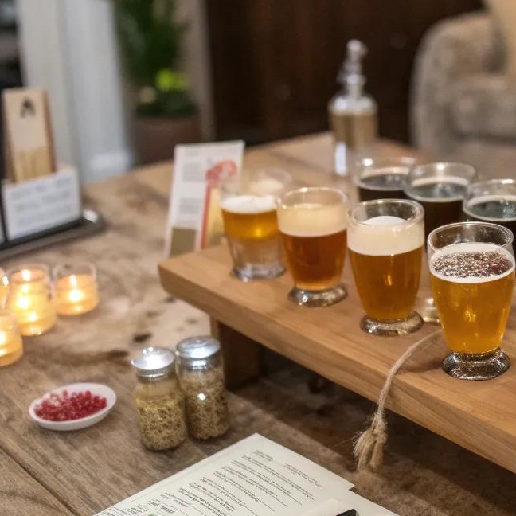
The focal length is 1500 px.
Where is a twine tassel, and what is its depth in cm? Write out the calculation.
Location: (379, 420)
Edges: (359, 470), (425, 335)
Apparent size = √((425 - 359)² + (470 - 335)²) = 150 px
True size ≈ 11.2 cm
Distance = focal length × true size / apparent size = 1500 × 11.2 / 150 = 112.0 cm
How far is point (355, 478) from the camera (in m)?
1.15
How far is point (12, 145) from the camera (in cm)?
163.5
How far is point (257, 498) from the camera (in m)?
1.11
